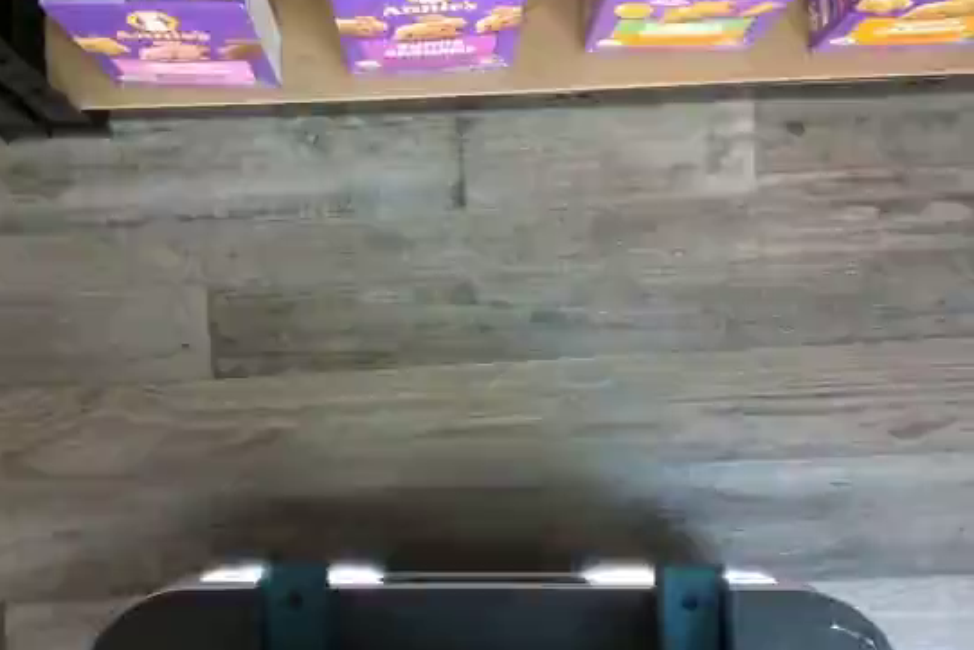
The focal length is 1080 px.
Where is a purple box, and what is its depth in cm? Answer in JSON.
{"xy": [404, 22], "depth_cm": 86.5}
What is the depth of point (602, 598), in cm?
66.1
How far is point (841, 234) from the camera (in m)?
0.97
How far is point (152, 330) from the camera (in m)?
1.00
